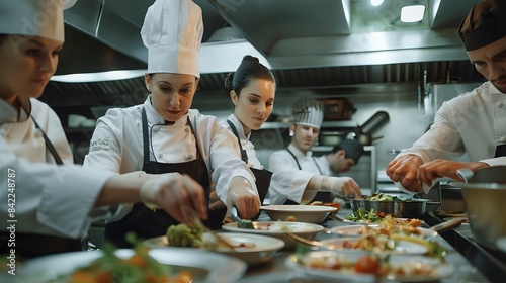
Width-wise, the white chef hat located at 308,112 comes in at 0.2 meters.
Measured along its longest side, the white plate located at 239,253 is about 0.3 meters.
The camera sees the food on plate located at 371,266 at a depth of 1.2 meters.
